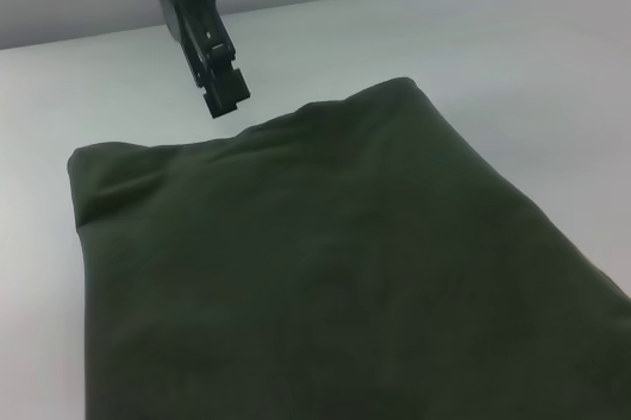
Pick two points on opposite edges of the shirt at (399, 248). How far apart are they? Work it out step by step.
Actual span ≈ 25.8 cm
Edge pixels: (82, 248), (578, 248)
Apparent span = 578 - 82 = 496 px
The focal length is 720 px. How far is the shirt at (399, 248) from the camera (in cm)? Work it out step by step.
Distance from the camera = focal length · actual span / apparent span = 720 · 25.8 / 496 = 37.5 cm
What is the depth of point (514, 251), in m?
0.365
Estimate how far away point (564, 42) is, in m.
0.619
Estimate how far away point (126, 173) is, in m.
0.459
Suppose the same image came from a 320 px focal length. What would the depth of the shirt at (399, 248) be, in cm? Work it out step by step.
Distance from the camera = focal length · actual span / apparent span = 320 · 25.8 / 496 = 16.6 cm
